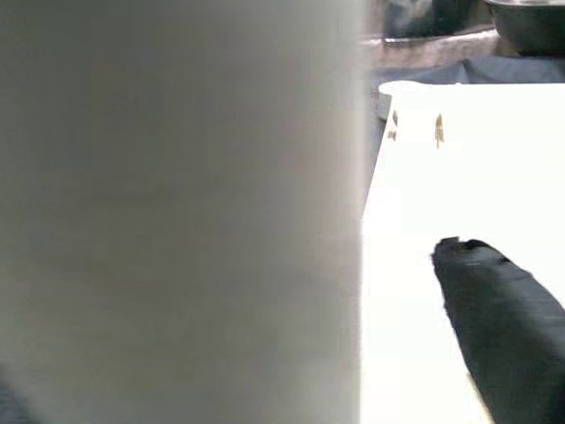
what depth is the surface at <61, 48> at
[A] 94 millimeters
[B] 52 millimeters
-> [B] 52 millimeters
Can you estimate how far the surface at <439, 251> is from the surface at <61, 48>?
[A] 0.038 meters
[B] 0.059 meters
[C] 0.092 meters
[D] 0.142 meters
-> [C] 0.092 meters
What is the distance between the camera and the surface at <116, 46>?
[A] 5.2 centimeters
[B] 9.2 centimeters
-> [A] 5.2 centimeters
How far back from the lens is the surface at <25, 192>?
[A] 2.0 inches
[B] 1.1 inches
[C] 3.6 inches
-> [A] 2.0 inches
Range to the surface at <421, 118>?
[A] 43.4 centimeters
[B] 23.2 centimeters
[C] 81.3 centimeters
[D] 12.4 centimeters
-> [A] 43.4 centimeters
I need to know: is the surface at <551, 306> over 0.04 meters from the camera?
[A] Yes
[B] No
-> [A] Yes
